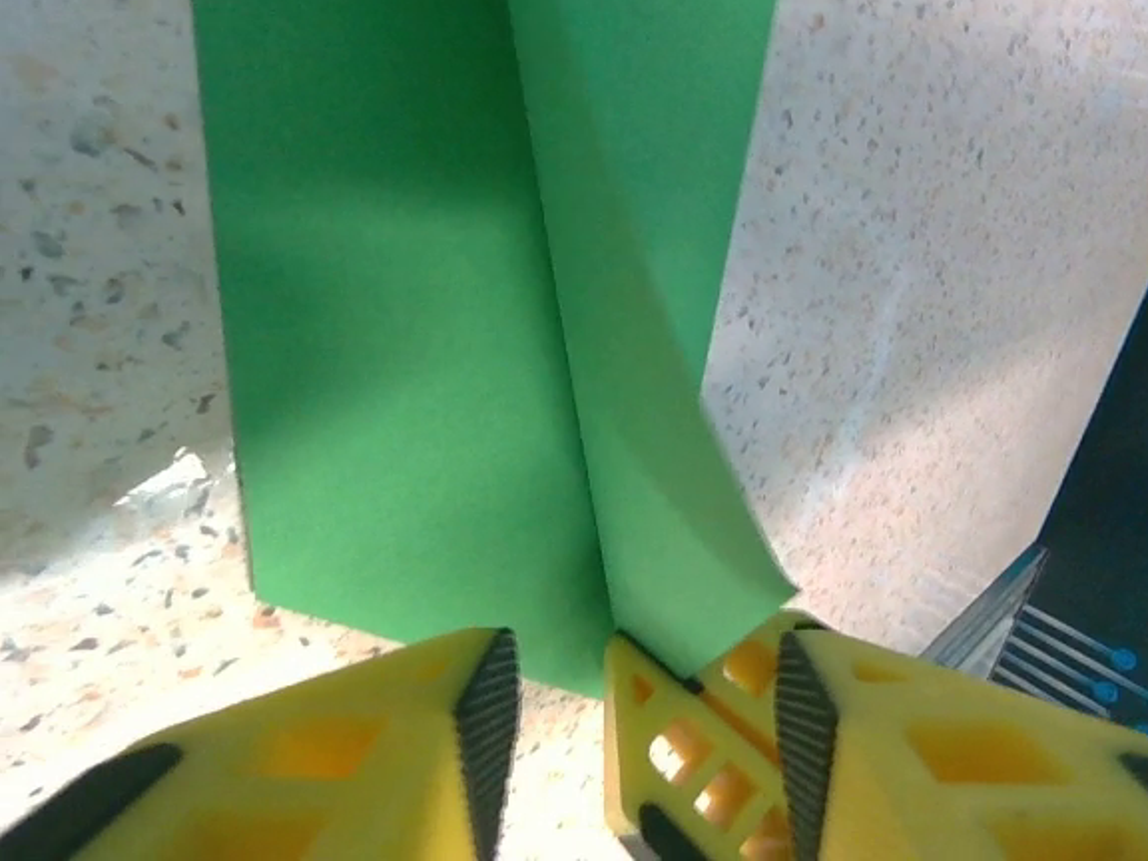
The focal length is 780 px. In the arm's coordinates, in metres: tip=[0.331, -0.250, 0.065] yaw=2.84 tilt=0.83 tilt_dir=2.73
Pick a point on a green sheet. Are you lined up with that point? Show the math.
Green sheet: pixel (429, 487)
Where the gripper would land if lowered straight down: (404, 477)
Offset right in the image ≈ 0.004 m
Offset up in the image ≈ -0.004 m
Image right, in the arm's axes = (cos(yaw), sin(yaw)) = (cos(2.84), sin(2.84)) = (-0.955, 0.297)
Image up, in the arm's axes = (-sin(yaw), cos(yaw)) = (-0.297, -0.955)
Move = offset right × image right + offset up × image up = 0.004 × (-0.955, 0.297) + (-0.004) × (-0.297, -0.955) = (-0.003, 0.005) m
Goal = tip + move = (0.331, -0.250) + (-0.003, 0.005) = (0.328, -0.245) m
Length of the move = √((-0.003)² + 0.005²) = 0.006 m
Lined up (within 0.02 m)? 0.006 < 0.02, so yes
